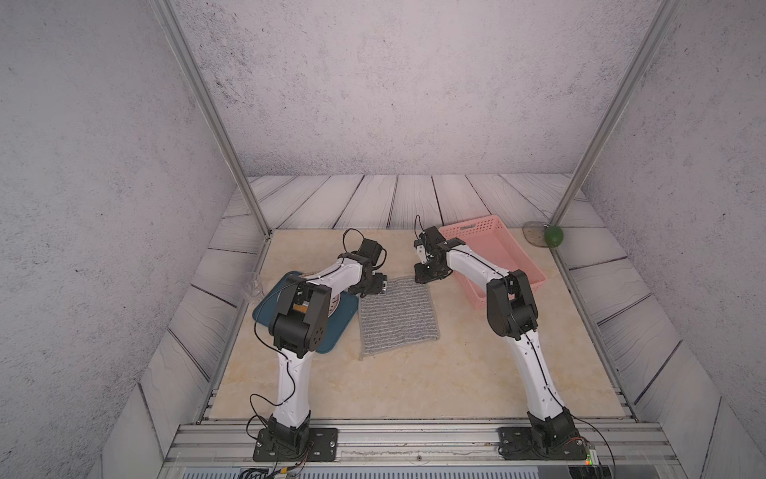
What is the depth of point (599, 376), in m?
0.86
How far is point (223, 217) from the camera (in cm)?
98.0
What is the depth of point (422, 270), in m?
0.97
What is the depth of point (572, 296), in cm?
104.7
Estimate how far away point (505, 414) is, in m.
0.80
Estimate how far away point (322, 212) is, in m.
1.21
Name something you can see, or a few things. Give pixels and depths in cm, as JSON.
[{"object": "green ball", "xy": [554, 236], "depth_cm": 116.4}, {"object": "aluminium base rail", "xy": [631, 446], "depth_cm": 75.1}, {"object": "grey round coaster", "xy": [535, 232], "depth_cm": 122.9}]
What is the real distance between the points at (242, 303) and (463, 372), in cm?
78.1
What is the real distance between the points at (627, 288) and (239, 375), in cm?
115.5
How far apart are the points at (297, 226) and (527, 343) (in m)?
0.97
